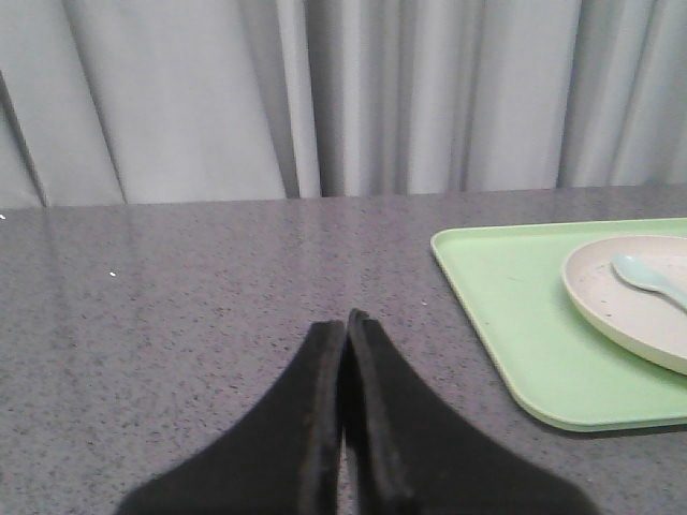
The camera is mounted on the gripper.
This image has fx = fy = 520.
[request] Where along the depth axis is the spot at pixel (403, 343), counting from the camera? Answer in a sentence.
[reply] In this image, the depth of the spot at pixel (403, 343) is roughly 391 millimeters.
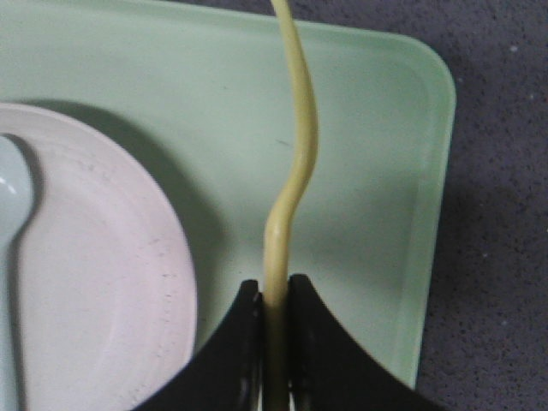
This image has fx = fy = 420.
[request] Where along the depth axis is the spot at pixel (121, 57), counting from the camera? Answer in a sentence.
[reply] In this image, the depth of the spot at pixel (121, 57) is roughly 225 millimeters.
